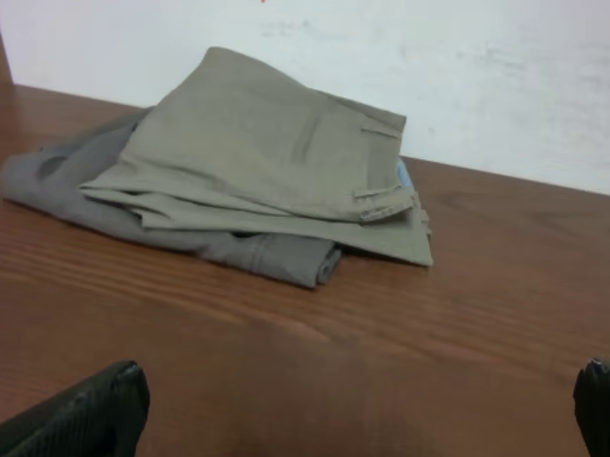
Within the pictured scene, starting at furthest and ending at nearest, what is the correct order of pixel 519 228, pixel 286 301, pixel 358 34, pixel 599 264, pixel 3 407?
pixel 358 34 → pixel 519 228 → pixel 599 264 → pixel 286 301 → pixel 3 407

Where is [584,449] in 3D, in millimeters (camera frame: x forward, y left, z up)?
(258, -171, -137)

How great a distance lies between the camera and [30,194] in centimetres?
41.4

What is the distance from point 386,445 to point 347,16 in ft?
1.480

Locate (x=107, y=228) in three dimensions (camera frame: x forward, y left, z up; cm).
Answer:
(39.6, 16.1, 0.0)

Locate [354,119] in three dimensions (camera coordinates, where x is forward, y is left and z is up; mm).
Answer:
(549, -62, 133)

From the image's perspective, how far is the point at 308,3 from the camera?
0.520 m

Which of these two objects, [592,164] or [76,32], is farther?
[76,32]

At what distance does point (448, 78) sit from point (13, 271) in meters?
0.469

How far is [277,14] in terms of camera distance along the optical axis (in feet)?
1.753

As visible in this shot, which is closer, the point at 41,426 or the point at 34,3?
the point at 41,426

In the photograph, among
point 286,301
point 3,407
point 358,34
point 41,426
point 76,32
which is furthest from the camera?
point 76,32

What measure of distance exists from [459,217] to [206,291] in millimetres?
277

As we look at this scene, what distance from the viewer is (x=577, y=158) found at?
21.28 inches

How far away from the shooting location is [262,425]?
0.265m

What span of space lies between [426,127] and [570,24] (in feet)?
0.645

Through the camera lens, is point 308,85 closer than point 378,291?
No

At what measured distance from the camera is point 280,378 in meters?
0.294

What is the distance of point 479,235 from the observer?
452 mm

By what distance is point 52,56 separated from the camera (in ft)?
2.076

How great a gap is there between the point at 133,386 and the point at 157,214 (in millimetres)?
314

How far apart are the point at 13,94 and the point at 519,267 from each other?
662mm

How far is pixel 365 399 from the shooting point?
28.3cm
